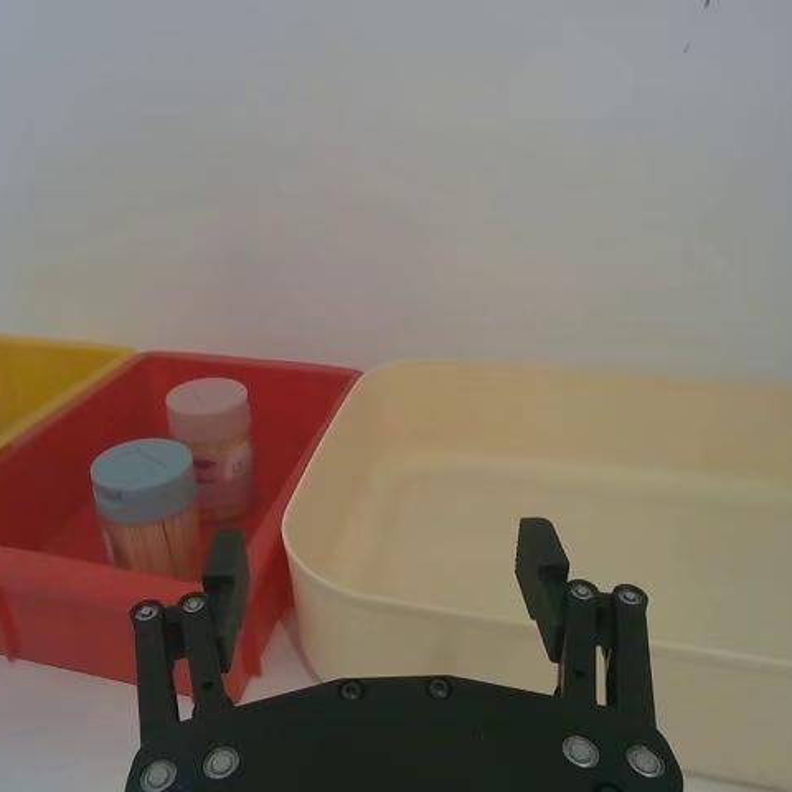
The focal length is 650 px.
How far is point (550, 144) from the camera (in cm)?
45.4
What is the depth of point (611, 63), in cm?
42.9
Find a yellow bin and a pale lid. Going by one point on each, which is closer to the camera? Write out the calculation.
Yellow bin: pixel (27, 375), depth ≈ 52.3 cm
Pale lid: pixel (207, 408), depth ≈ 38.3 cm
Compare the depths: 38.3 < 52.3
Closer: pale lid
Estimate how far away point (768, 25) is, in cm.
40.7
